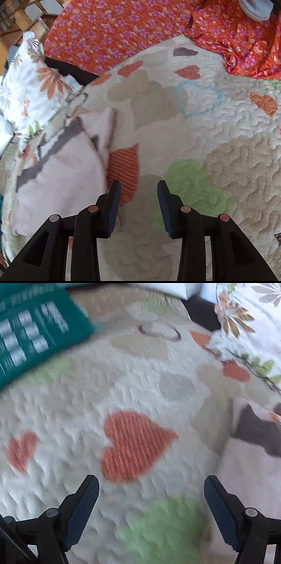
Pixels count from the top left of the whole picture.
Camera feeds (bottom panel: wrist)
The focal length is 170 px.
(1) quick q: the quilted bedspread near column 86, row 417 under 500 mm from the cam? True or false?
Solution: true
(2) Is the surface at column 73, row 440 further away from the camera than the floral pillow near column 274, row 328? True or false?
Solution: false
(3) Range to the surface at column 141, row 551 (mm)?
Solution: 118 mm
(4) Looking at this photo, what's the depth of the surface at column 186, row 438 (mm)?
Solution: 199 mm
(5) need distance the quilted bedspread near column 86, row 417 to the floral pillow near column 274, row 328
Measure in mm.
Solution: 485 mm
